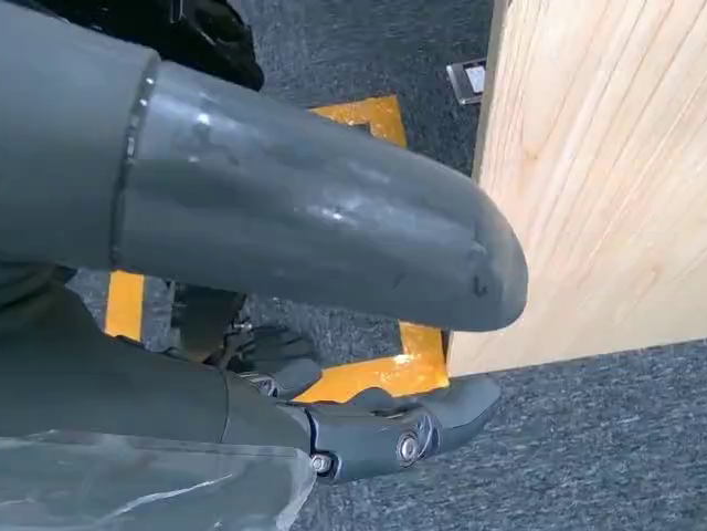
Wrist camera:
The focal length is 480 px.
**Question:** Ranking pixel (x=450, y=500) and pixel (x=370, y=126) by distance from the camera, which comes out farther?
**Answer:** Pixel (x=370, y=126).

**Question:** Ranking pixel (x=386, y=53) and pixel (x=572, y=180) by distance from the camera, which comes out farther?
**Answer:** Pixel (x=386, y=53).

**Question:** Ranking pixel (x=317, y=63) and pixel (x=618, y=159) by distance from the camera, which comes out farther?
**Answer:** Pixel (x=317, y=63).

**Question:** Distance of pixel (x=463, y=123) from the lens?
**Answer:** 92.1 centimetres.

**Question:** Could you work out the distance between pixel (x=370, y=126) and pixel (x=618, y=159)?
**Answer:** 69.9 centimetres.

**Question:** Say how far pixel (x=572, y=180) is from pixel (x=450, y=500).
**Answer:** 48.2 centimetres.

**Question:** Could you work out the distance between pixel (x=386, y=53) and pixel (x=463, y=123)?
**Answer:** 25.1 centimetres.

